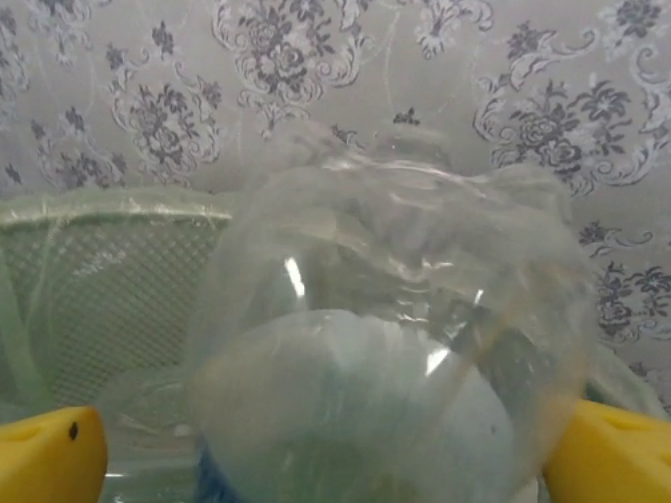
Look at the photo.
camera range to point (651, 304) (inches): 9
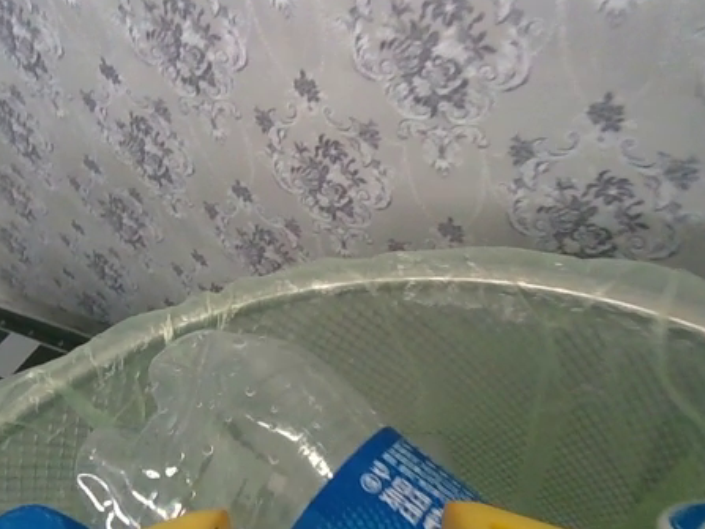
camera range to point (600, 243) (inches): 10
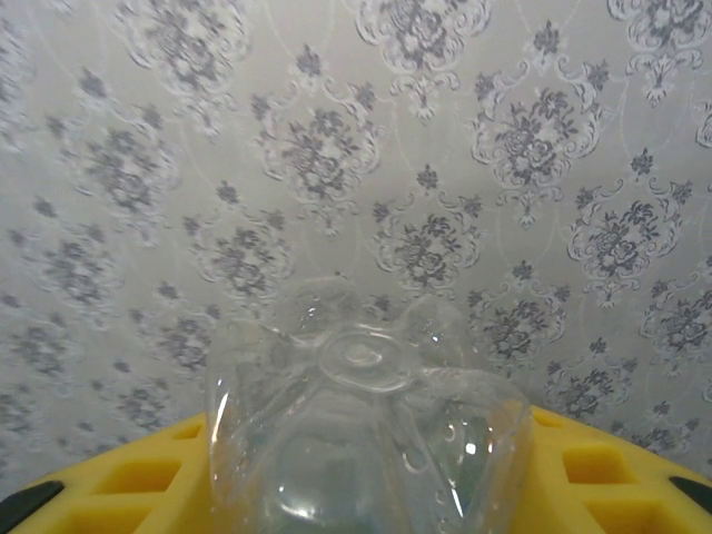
camera range to point (635, 220) (inches): 10
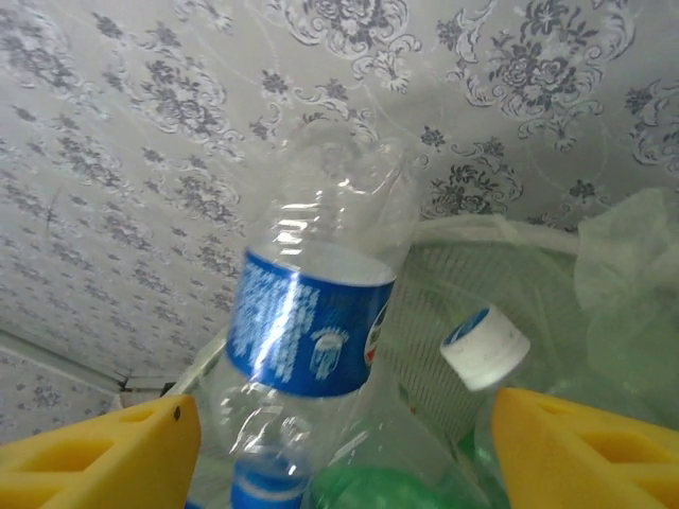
camera range to point (66, 246) (inches): 17
